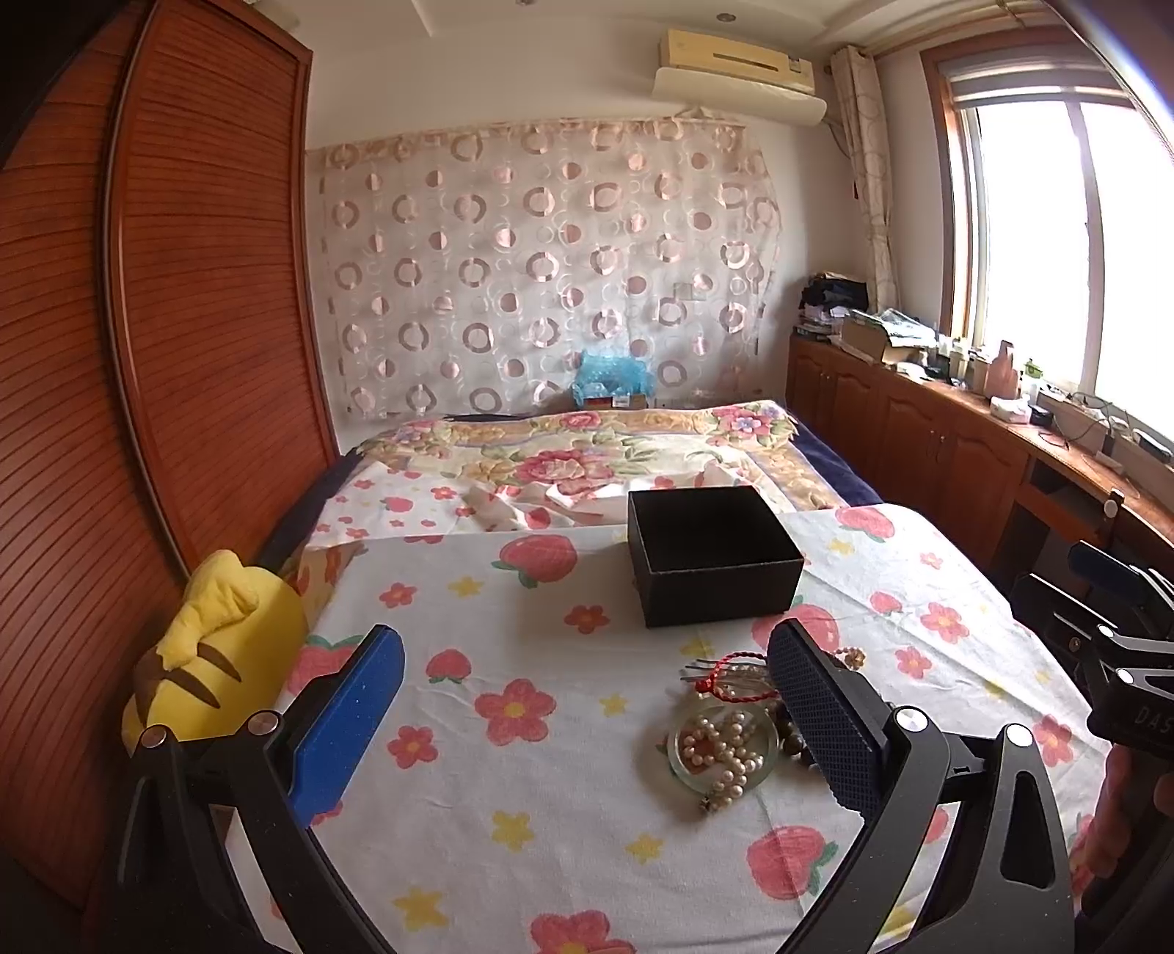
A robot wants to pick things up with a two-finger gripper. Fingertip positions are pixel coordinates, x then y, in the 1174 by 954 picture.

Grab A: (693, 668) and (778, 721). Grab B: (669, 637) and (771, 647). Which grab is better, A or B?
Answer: A

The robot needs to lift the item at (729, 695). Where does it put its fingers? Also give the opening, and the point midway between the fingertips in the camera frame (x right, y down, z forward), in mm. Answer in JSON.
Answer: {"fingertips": [[690, 674], [749, 689]], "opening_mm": 44, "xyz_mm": [94, 128, 289]}

